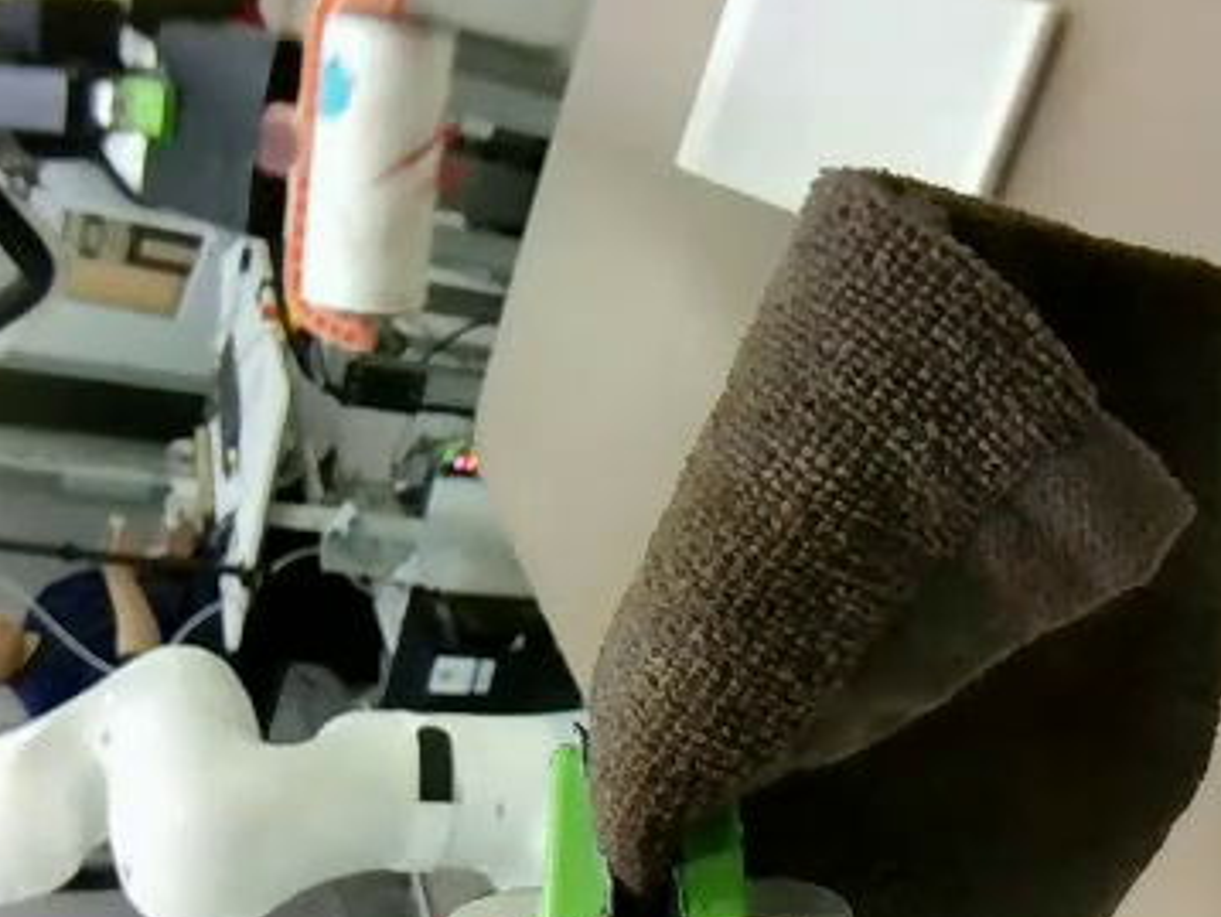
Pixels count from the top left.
**Question:** Which is nearer in depth, the white roller @ 387,73 or the brown cloth @ 925,611?
**Answer:** brown cloth

**Question:** I'd like to know the width of the white roller @ 387,73. I need it in centimetres. Digits only.
**Answer:** 4.3

**Question:** Along whichever side is longest, how long is the white roller @ 387,73, in centimetres? Digits only.
**Answer:** 10.3

